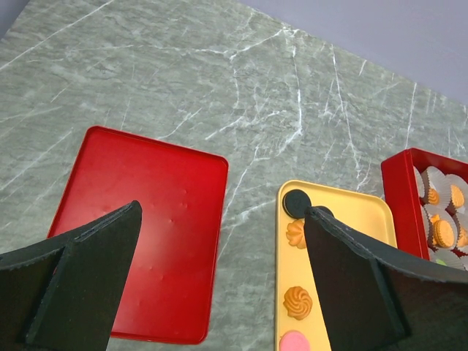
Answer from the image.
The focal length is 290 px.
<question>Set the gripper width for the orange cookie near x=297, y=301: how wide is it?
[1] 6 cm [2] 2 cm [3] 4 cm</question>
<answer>[3]</answer>
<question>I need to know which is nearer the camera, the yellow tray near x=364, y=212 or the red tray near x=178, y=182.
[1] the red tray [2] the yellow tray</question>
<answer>[1]</answer>
